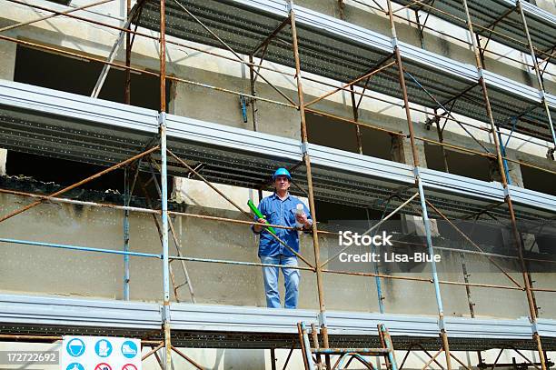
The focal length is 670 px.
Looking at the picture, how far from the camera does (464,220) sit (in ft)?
38.2

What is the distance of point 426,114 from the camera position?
12.6 metres

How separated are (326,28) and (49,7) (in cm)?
390

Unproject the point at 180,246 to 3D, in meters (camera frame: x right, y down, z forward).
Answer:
(-1.32, 0.84, 9.07)

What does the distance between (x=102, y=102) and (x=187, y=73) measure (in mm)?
2984

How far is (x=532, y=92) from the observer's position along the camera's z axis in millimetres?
12500

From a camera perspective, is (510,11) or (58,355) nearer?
(58,355)

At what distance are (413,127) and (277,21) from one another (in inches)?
156

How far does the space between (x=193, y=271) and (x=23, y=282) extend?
2.22m

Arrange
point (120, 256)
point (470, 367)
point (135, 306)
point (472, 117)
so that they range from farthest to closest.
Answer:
point (472, 117) → point (470, 367) → point (120, 256) → point (135, 306)

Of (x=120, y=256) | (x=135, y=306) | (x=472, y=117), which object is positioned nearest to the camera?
(x=135, y=306)

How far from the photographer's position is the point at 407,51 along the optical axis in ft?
35.1

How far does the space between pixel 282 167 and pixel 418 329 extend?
2.70m

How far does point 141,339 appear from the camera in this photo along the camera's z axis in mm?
7090

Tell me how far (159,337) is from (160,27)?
3.88 metres

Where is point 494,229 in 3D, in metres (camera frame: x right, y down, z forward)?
(3.79, 0.78, 11.74)

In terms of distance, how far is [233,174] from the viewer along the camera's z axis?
901 cm

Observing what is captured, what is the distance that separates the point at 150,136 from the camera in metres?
7.65

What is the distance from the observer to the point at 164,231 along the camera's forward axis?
22.8ft

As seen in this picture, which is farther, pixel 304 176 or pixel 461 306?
pixel 461 306

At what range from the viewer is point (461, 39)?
14.1 m

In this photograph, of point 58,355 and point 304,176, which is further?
point 304,176

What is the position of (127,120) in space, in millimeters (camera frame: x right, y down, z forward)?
(-1644, -705, 7332)
